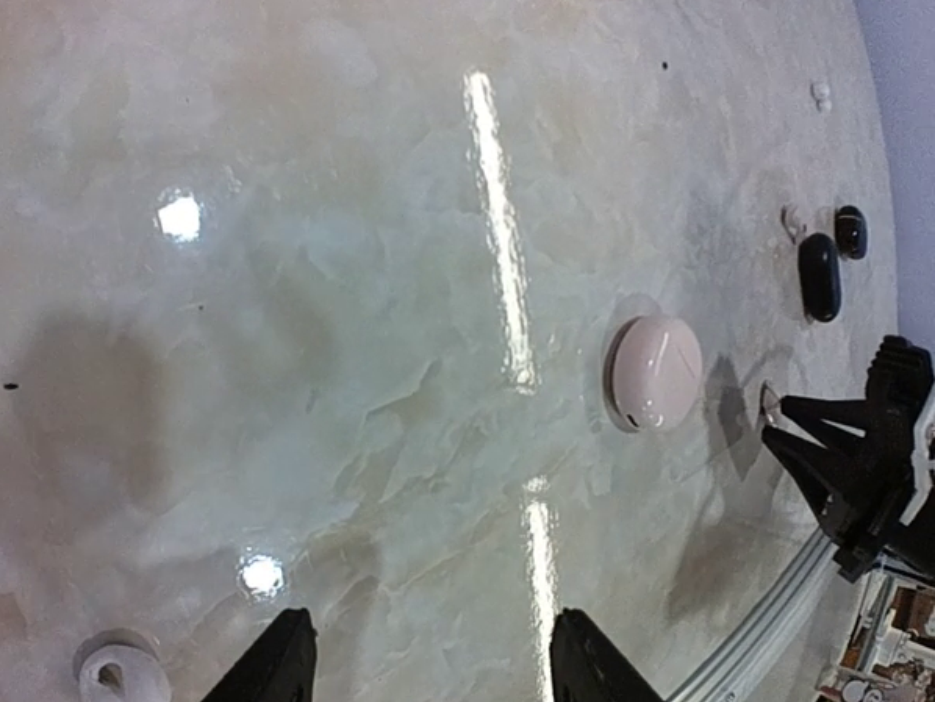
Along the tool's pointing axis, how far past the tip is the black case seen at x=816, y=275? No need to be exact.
Close to 24 cm.
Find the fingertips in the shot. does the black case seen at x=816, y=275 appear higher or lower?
In the shot, the black case seen at x=816, y=275 appears higher than the fingertips.
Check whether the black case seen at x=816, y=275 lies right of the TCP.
Yep
